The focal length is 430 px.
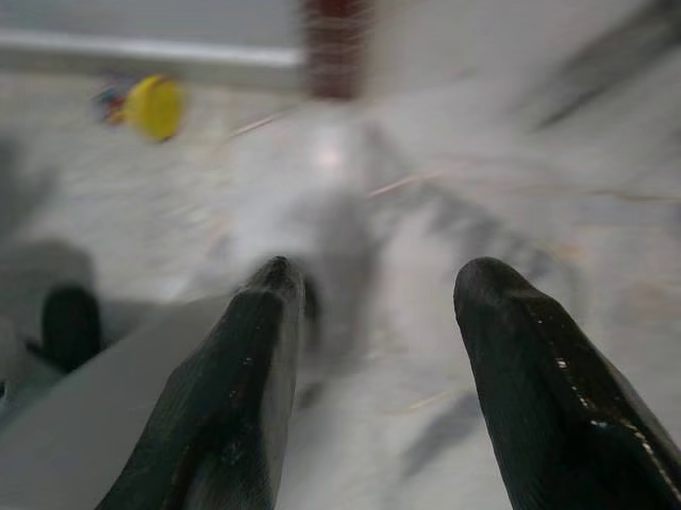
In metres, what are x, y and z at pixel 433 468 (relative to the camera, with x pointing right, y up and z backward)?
(0.141, -0.319, -0.646)

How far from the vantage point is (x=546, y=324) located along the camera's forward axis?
0.069 metres

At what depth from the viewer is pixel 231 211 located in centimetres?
64.7

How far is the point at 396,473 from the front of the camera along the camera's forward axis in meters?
0.647

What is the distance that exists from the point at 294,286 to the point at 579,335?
0.172 feet

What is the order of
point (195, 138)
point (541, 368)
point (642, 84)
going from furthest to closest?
point (642, 84) > point (195, 138) > point (541, 368)

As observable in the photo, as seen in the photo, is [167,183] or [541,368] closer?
[541,368]

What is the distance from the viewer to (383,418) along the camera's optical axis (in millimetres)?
648

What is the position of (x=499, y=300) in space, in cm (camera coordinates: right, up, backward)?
(2.9, -0.8, -7.9)

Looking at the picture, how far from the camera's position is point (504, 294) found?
7.9 cm

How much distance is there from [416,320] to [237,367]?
1.997ft

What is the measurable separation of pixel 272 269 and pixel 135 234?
2.057ft

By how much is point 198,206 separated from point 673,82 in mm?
978

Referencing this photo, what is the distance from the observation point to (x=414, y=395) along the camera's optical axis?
0.648 meters

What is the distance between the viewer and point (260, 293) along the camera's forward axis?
78 millimetres

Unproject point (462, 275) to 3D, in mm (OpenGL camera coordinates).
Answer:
(29, -5, -102)

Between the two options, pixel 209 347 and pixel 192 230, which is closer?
pixel 209 347

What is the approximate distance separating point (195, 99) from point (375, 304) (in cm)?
40.8

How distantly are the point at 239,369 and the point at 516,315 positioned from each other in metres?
0.046

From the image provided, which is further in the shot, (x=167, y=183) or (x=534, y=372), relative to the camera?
(x=167, y=183)

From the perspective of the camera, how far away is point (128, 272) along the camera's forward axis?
647 millimetres

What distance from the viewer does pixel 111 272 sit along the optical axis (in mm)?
649

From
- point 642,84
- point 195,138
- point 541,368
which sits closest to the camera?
point 541,368
